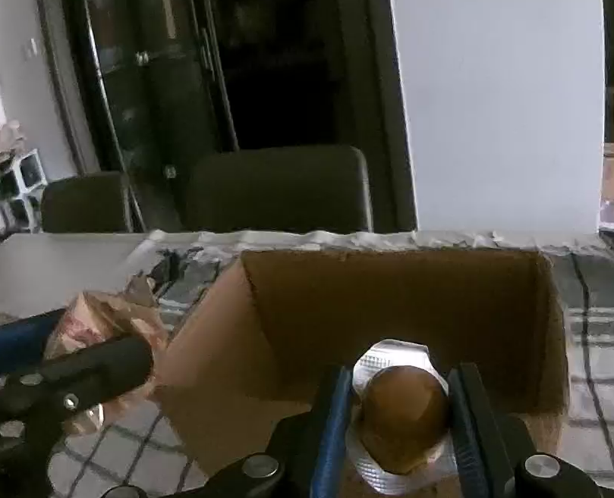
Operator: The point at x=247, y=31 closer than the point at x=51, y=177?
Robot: Yep.
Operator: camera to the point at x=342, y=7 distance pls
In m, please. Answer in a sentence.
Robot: The distance between the lens and the point at x=342, y=7 is 1.41 m.
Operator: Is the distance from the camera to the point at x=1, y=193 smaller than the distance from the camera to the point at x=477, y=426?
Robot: Nope.
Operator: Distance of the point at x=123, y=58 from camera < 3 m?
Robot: Yep.
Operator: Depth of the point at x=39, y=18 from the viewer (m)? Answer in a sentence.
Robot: The estimated depth of the point at x=39, y=18 from the camera is 1.69 m.
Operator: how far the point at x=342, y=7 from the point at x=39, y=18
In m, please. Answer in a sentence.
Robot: The distance separating the point at x=342, y=7 and the point at x=39, y=18 is roughly 1.40 m.
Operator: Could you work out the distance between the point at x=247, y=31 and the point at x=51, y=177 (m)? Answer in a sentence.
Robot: The actual distance between the point at x=247, y=31 and the point at x=51, y=177 is close to 1.28 m.
